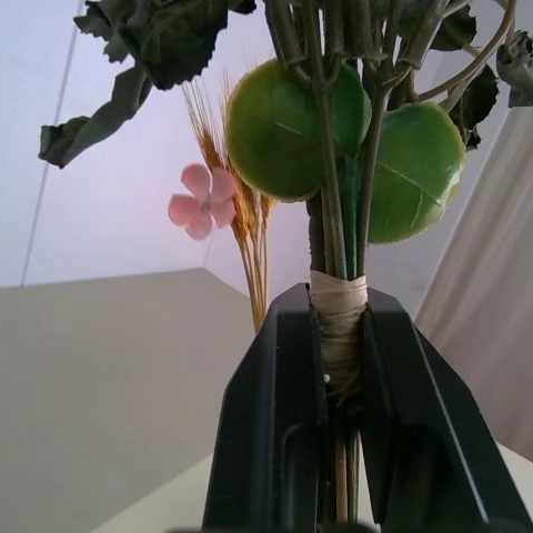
Query: I need the length of the round green leaf seen at (422,150). Write numbers in words.
Result: Three centimetres.
Query: How far from the camera would you say the round green leaf seen at (422,150) is? Write numbers in words.
Result: Eight centimetres.
